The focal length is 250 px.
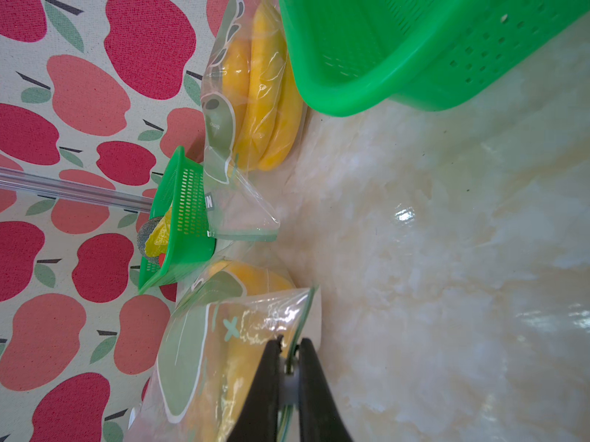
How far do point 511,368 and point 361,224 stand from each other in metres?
0.125

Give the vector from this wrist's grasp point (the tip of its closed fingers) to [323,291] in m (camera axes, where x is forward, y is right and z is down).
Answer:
(0.151, 0.031, 0.016)

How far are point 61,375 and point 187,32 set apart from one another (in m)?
0.725

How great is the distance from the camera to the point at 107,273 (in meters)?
0.668

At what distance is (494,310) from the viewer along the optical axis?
14.4 centimetres

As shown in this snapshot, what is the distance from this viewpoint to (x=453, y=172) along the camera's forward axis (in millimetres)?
172

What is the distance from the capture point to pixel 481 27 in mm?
113

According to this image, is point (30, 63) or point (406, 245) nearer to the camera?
point (406, 245)

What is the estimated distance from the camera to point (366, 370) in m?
0.198

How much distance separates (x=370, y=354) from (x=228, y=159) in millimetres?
207

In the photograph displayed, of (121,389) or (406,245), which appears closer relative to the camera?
(406,245)

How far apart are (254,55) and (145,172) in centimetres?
57.6

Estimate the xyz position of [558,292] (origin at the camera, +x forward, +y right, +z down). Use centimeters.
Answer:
(12.7, 12.7, 3.2)

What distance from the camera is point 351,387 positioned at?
0.674ft

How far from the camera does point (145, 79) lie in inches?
18.28

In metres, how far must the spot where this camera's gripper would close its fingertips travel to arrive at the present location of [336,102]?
0.117

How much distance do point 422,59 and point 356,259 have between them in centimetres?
15.3

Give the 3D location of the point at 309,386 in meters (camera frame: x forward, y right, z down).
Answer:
(0.071, 0.004, 0.043)

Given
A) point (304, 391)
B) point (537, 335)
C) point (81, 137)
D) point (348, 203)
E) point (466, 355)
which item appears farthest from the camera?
point (81, 137)

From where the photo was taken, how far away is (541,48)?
14.6 centimetres

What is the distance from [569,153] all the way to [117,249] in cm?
88.4

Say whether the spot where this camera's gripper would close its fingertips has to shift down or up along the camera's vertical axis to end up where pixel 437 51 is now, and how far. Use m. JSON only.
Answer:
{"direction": "up", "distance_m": 0.112}

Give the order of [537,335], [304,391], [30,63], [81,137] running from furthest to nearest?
[81,137] → [30,63] → [537,335] → [304,391]

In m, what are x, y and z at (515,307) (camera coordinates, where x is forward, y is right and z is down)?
(0.138, 0.116, 0.043)

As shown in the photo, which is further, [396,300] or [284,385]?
[396,300]

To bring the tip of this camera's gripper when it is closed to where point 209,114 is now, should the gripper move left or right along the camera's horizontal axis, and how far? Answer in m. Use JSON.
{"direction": "left", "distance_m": 0.086}

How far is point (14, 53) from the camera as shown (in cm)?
39.5
